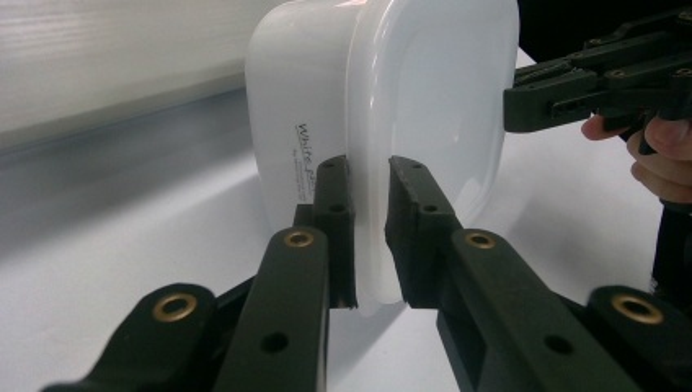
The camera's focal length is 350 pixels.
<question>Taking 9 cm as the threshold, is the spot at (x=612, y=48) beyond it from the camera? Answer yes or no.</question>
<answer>yes</answer>
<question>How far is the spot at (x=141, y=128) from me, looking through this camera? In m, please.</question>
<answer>roughly 0.176 m</answer>
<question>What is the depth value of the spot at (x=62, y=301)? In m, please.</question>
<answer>roughly 0.126 m</answer>
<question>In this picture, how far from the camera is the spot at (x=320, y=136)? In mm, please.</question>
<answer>roughly 129 mm</answer>
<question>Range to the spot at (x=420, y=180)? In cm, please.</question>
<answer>roughly 9.9 cm</answer>
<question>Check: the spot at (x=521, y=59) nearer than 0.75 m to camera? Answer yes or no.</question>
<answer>yes</answer>
